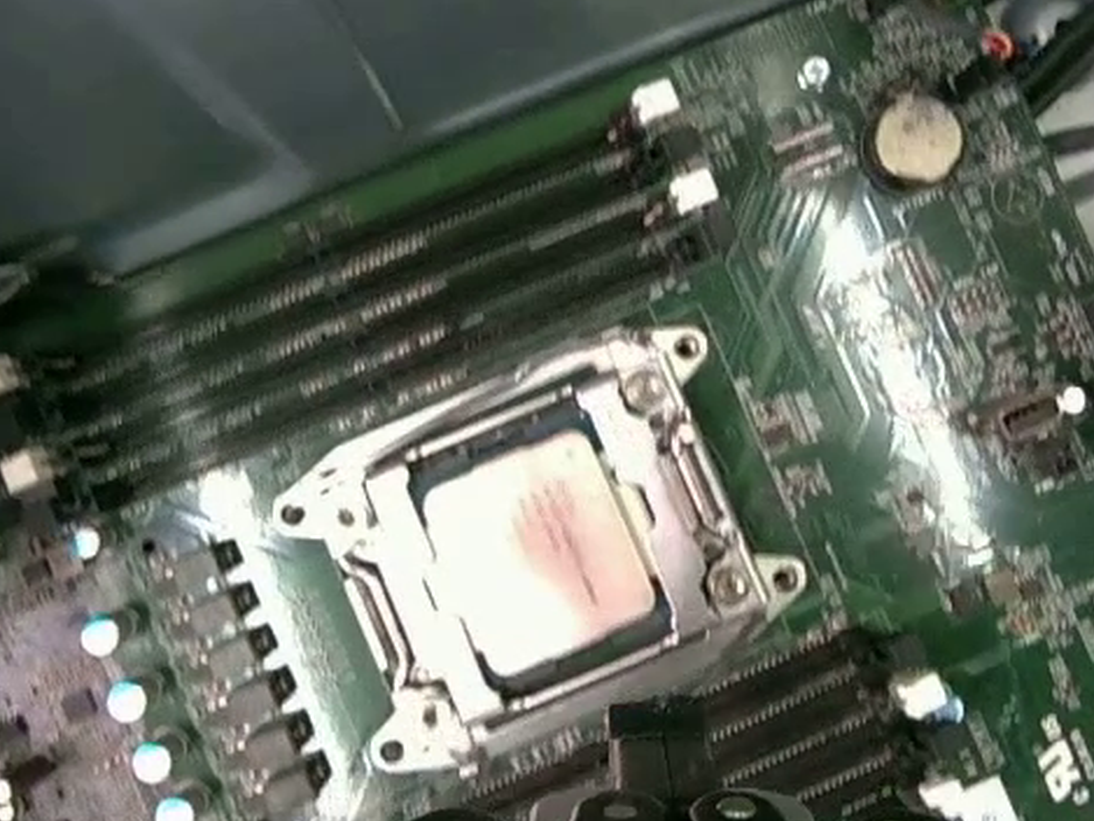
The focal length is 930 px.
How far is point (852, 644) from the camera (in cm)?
20.2
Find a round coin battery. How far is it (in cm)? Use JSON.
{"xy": [915, 141], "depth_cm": 20.6}
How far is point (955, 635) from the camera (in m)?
0.207
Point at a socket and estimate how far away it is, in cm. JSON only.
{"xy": [731, 558], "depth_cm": 20.1}
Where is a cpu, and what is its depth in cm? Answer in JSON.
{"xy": [533, 549], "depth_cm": 19.7}
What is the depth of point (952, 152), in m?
0.206
